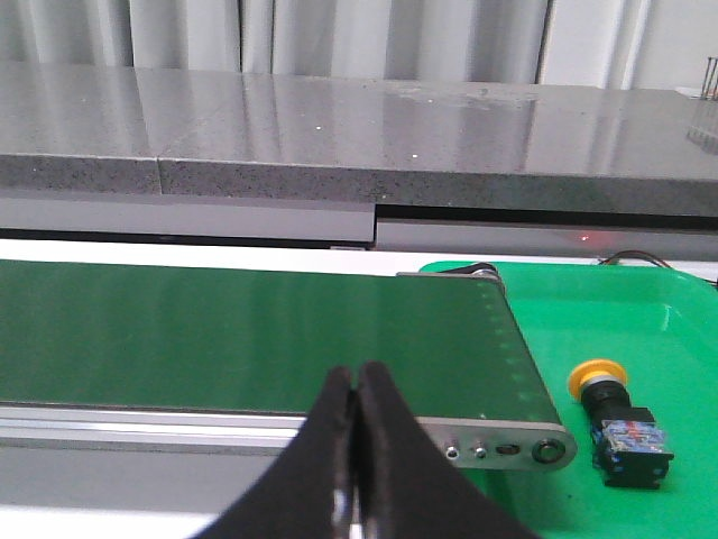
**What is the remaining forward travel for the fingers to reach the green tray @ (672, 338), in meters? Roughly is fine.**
0.32 m ahead.

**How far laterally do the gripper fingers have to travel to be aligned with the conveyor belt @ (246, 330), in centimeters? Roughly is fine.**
Best guess: 7 cm to the left.

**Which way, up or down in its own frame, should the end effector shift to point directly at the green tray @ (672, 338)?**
It's down.

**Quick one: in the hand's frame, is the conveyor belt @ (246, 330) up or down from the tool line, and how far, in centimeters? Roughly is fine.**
Move 9 cm down.

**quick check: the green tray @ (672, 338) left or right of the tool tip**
That's right.

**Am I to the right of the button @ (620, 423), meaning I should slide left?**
no

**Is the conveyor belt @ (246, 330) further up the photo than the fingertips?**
Yes.

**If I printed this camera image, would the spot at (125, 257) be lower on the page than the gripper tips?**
No.

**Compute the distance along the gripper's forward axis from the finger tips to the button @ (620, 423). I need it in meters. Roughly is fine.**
0.18 m forward.

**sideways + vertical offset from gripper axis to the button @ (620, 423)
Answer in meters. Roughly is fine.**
It's 0.15 m to the right and 0.14 m down in the gripper's frame.

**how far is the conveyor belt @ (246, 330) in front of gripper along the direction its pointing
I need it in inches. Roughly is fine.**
8 in from the fingertips.

